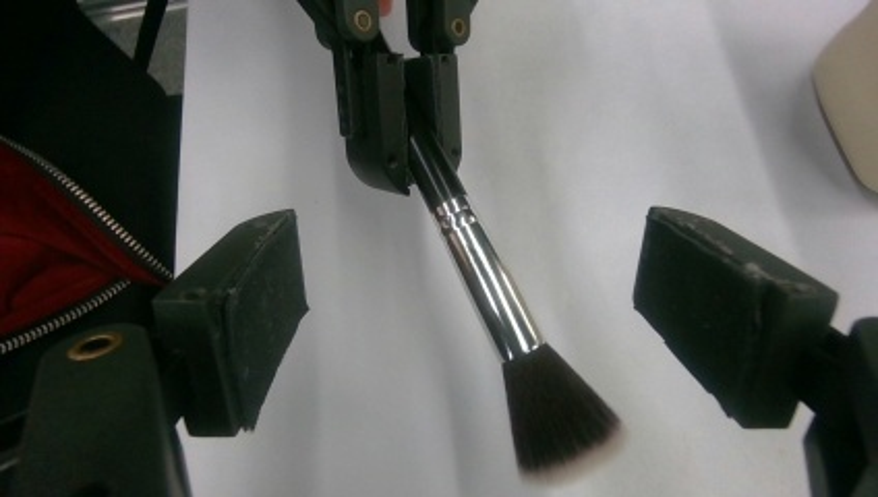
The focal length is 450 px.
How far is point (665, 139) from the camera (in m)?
0.203
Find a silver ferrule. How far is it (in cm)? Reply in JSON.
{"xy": [495, 295], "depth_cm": 11.9}
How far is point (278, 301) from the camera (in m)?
0.086
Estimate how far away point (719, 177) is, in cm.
19.6
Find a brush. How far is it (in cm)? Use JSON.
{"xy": [562, 419], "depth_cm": 10.6}
